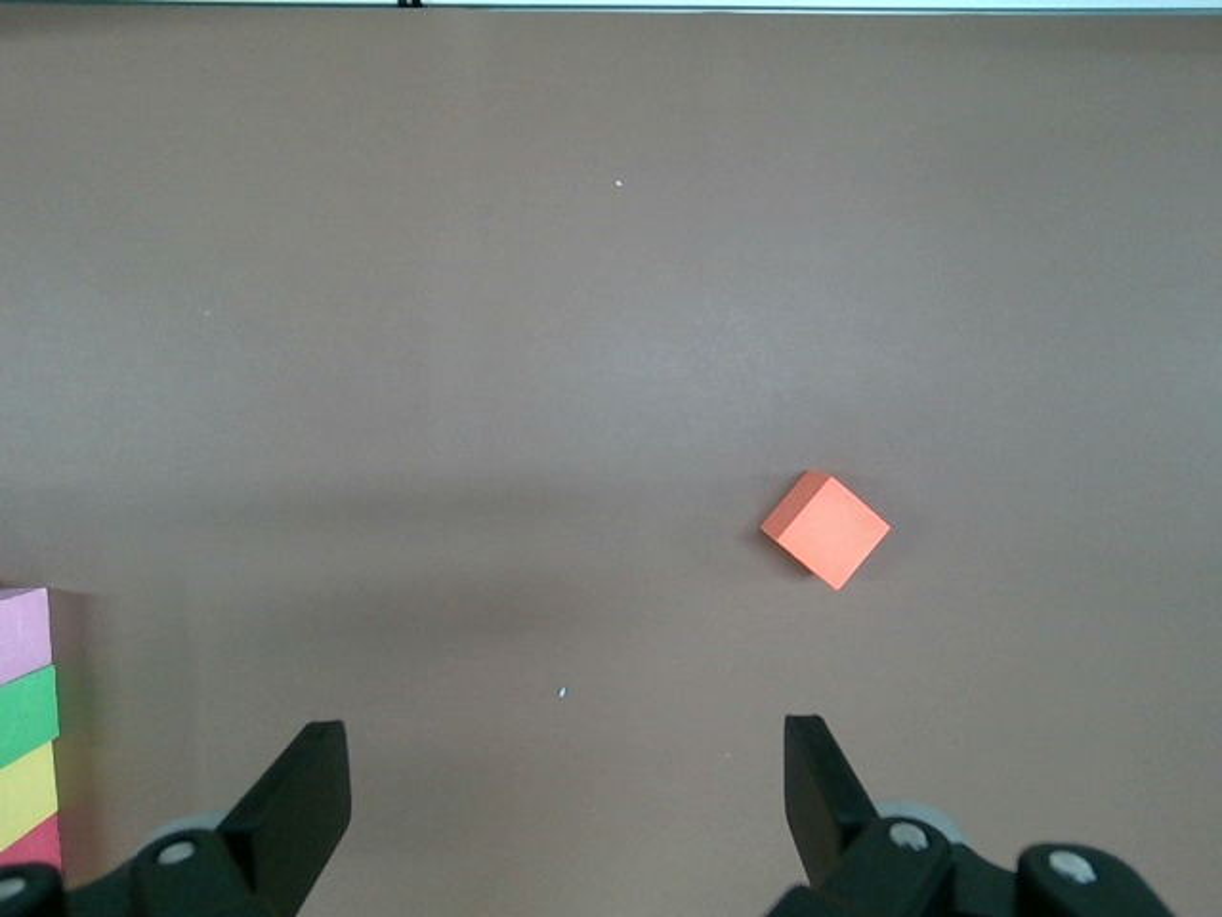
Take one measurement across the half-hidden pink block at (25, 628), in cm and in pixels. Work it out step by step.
Physical size ≈ 6.3 cm
Edges: (25, 591), (25, 673)
Apparent size = 673 − 591 = 82 px
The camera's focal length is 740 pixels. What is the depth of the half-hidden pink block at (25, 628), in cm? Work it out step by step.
Depth = focal length × physical size ÷ apparent size = 740 × 6.3 ÷ 82 = 56.9 cm
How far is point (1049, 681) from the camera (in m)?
0.609
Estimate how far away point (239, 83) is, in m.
0.568
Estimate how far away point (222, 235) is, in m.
0.574
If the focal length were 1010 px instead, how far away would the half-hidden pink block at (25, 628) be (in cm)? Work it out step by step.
Depth = focal length × physical size ÷ apparent size = 1010 × 6.3 ÷ 82 = 77.6 cm
